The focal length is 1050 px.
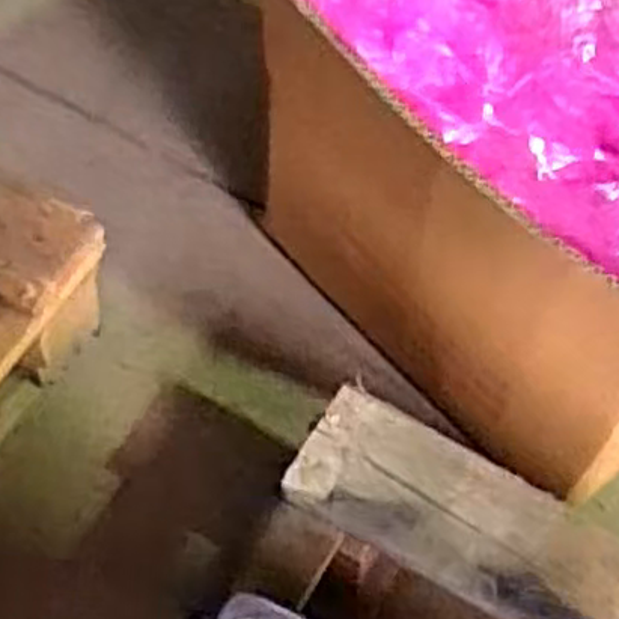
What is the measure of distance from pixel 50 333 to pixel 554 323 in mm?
333

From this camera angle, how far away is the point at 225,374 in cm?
78.3

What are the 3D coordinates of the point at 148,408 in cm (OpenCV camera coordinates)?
(-11.7, 7.3, 77.1)

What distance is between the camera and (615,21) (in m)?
0.577

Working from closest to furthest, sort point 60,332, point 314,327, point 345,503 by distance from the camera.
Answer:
point 345,503, point 60,332, point 314,327

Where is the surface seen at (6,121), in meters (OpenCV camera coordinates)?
(-0.257, -0.160, 0.912)

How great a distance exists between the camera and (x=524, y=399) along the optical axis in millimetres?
640

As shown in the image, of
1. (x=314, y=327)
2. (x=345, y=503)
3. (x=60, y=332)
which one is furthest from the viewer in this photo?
(x=314, y=327)

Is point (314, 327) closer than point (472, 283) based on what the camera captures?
No

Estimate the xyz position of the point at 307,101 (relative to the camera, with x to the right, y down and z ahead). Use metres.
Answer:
(0.000, -0.133, 0.672)

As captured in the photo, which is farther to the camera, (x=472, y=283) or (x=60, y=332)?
(x=60, y=332)

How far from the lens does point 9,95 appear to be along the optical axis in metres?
0.934

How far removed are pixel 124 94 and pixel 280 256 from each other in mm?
236

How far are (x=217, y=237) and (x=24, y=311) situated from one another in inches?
9.03

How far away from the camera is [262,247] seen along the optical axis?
0.842 m

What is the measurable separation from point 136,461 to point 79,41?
0.451 m

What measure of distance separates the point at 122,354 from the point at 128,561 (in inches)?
6.22

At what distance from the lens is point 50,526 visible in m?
0.721

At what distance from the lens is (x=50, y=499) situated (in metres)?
0.728

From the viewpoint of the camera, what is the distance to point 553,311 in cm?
55.6

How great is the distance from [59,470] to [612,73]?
449mm

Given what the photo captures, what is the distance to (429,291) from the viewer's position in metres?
0.661

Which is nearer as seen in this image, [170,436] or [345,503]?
[345,503]
